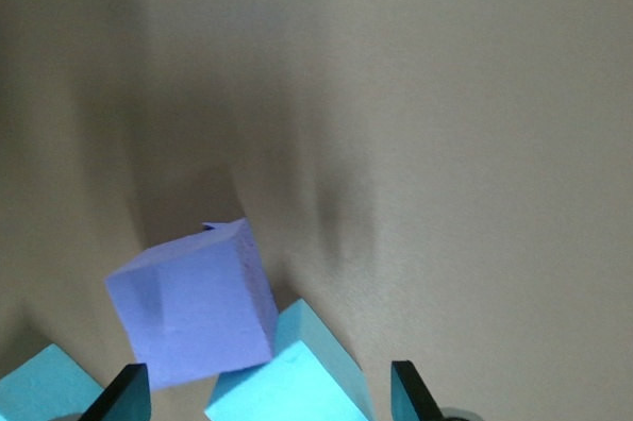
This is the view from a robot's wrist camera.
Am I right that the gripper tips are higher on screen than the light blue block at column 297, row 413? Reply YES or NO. YES
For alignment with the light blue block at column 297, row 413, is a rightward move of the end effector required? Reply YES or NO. YES
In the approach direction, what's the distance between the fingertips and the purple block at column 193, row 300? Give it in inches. 1.0
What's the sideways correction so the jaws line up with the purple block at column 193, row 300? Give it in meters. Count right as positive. -0.037
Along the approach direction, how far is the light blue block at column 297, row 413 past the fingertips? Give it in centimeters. 2.7
